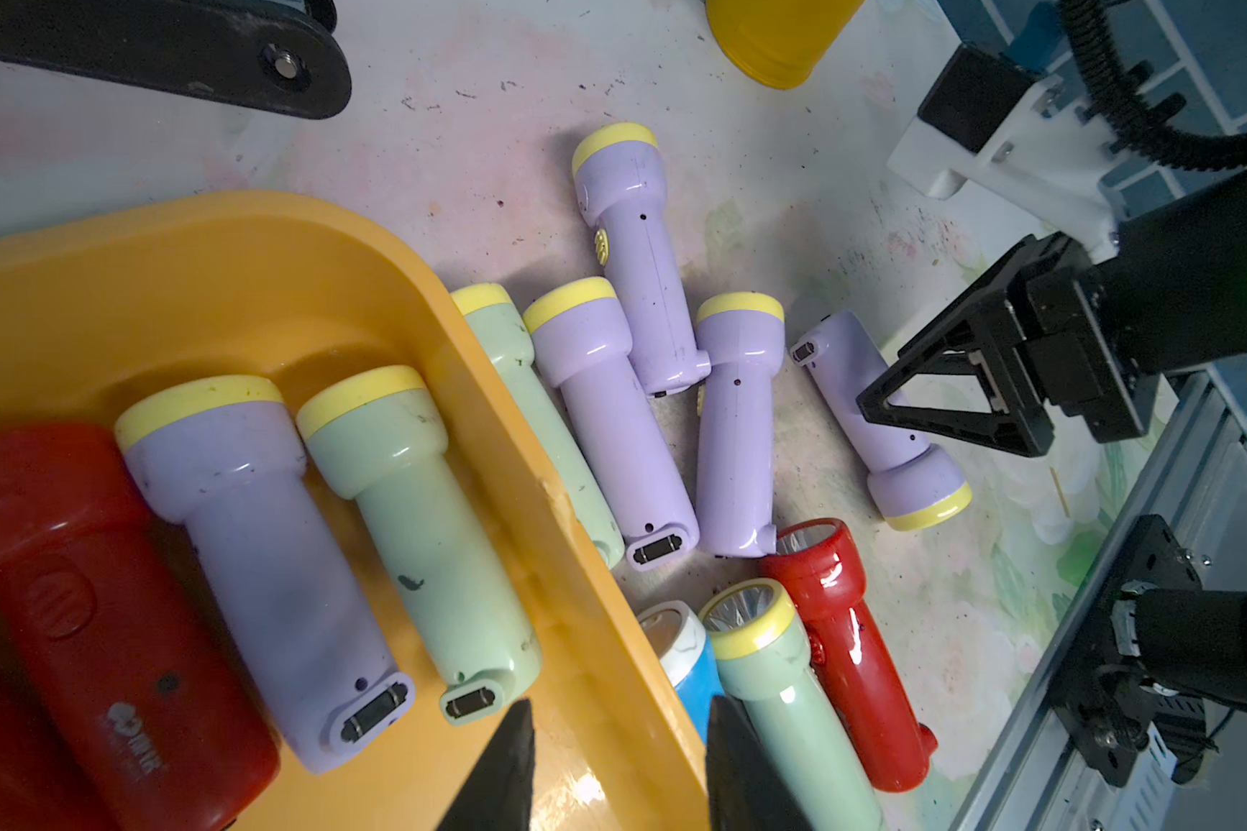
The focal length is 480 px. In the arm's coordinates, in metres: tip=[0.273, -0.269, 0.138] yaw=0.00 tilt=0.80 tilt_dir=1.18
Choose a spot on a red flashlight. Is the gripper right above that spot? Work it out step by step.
Red flashlight: at (851, 640)
Spot straight below the gripper: (530, 641)
Gap right in the picture ≈ 0.151 m
Gap up in the picture ≈ -0.007 m
Picture right, in the arm's axes = (cos(yaw), sin(yaw)) = (cos(0.00), sin(0.00)) = (1.000, 0.000)
Picture up, in the arm's axes = (-sin(yaw), cos(yaw)) = (0.000, 1.000)
Move = gap right * picture right + gap up * picture up = 0.151 * (1.000, 0.000) + (-0.007) * (0.000, 1.000) = (0.151, -0.007) m
Goal = tip + move = (0.273, -0.269) + (0.151, -0.007) = (0.424, -0.276) m
Length of the move = sqrt(0.151^2 + (-0.007)^2) = 0.151 m
Lined up (within 0.02 m)? 0.151 >= 0.02, so no
